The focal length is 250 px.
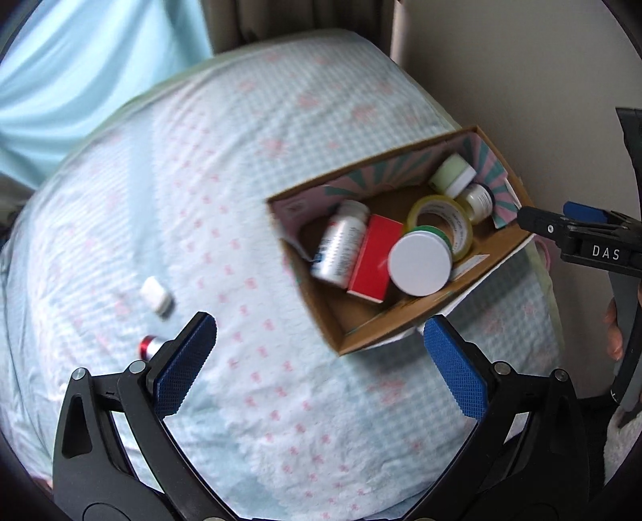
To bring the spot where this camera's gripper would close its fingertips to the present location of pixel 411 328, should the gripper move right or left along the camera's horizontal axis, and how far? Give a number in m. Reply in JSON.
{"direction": "right", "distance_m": 0.090}

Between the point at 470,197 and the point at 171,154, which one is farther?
the point at 171,154

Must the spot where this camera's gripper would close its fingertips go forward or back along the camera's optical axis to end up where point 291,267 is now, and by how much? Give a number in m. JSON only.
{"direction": "forward", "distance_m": 0.101}

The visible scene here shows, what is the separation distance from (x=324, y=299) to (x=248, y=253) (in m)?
0.13

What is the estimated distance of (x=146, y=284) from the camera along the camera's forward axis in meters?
0.31

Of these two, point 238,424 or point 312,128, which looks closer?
point 238,424

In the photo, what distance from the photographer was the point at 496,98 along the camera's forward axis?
404 millimetres

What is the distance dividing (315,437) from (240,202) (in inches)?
14.07

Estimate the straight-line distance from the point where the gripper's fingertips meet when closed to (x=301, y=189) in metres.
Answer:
0.16

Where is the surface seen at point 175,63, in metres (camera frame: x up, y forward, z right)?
(0.657, 0.589, -0.524)

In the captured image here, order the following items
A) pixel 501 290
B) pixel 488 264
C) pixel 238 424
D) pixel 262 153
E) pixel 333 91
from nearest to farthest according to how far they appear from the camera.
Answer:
pixel 488 264
pixel 238 424
pixel 501 290
pixel 262 153
pixel 333 91

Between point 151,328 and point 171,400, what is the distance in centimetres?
33.0

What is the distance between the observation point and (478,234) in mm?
326

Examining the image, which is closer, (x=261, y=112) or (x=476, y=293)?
(x=476, y=293)

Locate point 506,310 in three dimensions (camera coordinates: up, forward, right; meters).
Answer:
(-0.101, 0.293, 0.288)

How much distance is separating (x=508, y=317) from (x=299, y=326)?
0.32 meters

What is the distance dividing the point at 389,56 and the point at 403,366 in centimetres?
89.7

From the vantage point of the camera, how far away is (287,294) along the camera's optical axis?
32.3 cm

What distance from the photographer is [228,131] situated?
39.6 centimetres

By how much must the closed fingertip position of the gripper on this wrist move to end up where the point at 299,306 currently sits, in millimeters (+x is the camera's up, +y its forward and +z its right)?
(-46, 188, -28)

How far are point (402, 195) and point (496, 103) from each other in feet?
1.36

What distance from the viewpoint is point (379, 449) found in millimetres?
247

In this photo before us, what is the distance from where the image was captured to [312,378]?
0.29 meters

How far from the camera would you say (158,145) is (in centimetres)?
39.7

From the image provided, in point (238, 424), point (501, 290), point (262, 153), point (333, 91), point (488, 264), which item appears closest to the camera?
point (488, 264)

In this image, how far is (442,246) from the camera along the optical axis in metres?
0.23

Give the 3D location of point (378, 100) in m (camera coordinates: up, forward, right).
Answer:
(0.278, 0.408, 0.111)
